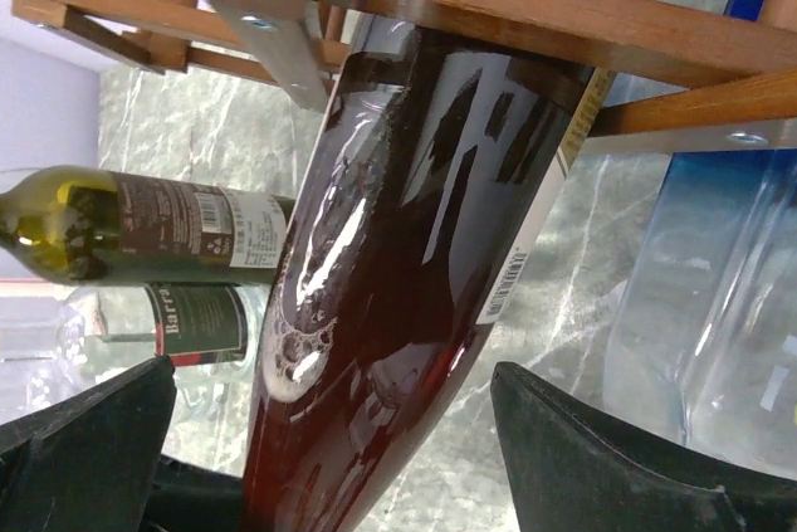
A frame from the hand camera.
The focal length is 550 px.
Because of the wine bottle at (99, 227), which side of the frame is the safe lane, left or right?
=> right
If you guide a person sharing the camera's view toward the rack at (780, 82) by clock directions, with 12 straight ahead, is it closer to 3 o'clock or 9 o'clock?
=> 3 o'clock
